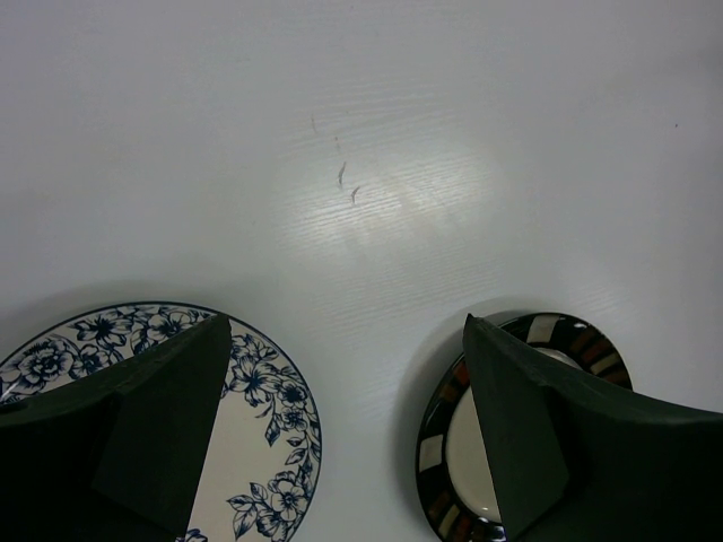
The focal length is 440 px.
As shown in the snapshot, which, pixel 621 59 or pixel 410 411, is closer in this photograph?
pixel 410 411

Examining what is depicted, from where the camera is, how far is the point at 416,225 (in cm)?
34.6

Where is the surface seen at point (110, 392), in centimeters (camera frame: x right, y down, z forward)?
(-4.9, 2.3, 8.4)

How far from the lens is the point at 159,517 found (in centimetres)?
9.8

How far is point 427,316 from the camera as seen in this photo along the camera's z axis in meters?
0.35

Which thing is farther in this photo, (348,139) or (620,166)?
(620,166)

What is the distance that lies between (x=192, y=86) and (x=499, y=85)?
236mm

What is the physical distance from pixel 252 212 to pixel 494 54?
0.23 metres

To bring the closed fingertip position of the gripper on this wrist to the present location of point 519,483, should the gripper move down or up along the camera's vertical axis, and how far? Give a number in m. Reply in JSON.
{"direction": "down", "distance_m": 0.029}

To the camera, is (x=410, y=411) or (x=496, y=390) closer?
(x=496, y=390)

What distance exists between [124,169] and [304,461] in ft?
0.76

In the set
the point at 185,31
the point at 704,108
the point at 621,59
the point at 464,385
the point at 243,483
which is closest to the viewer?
the point at 185,31

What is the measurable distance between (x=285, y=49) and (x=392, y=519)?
37.1 cm

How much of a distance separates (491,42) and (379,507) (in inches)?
15.22

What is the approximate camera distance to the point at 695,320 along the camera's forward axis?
1.494 feet

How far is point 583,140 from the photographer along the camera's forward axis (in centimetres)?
39.0

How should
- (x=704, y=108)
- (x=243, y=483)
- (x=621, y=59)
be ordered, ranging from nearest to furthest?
(x=243, y=483) < (x=621, y=59) < (x=704, y=108)

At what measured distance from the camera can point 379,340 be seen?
1.127 ft

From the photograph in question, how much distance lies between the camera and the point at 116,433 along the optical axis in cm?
8.2

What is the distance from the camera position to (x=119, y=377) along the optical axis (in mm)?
92

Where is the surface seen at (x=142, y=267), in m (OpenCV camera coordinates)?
(-0.145, -0.003, 0.285)

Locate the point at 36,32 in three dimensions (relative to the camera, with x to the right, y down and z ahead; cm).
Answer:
(-19.3, -14.0, 25.8)

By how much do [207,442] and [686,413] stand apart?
0.12 meters

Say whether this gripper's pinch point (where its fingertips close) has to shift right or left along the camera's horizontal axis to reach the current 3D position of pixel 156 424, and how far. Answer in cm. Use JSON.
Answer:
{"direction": "left", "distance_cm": 4.0}

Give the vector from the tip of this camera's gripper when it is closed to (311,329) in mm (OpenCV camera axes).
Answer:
(-33, 24, 176)

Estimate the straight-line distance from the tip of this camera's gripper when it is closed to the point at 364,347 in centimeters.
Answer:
19.5

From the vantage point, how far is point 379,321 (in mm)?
342
